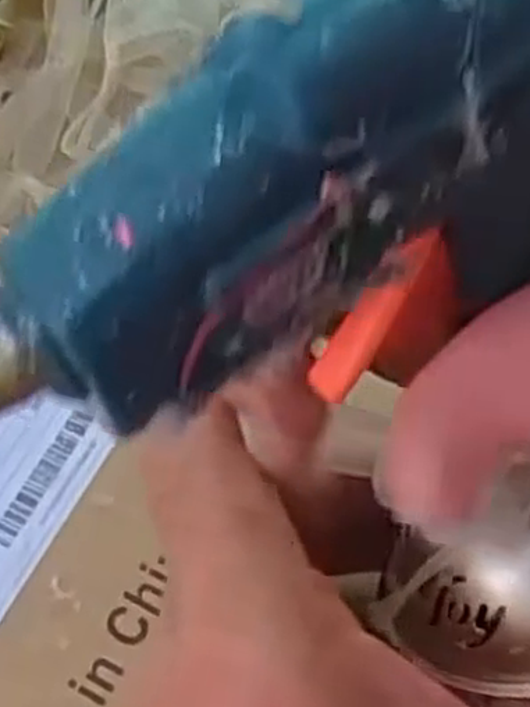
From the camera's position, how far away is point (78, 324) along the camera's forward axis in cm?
10.6

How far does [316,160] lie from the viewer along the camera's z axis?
111mm

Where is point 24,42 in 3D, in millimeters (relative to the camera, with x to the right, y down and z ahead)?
(-77, -99, 311)

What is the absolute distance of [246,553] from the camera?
6.26 inches

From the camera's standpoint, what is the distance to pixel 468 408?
160 millimetres

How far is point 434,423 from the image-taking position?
159 millimetres

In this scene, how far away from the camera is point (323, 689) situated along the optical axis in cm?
14.5

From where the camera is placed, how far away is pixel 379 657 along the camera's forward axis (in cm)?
15.5

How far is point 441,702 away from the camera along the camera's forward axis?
0.159 meters

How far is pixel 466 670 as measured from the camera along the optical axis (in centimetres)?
19.3
